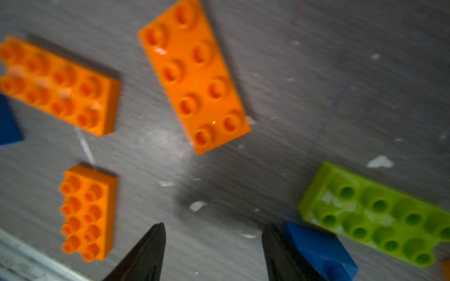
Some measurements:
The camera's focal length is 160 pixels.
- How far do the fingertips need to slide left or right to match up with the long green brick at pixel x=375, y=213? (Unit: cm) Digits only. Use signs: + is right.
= +7.7
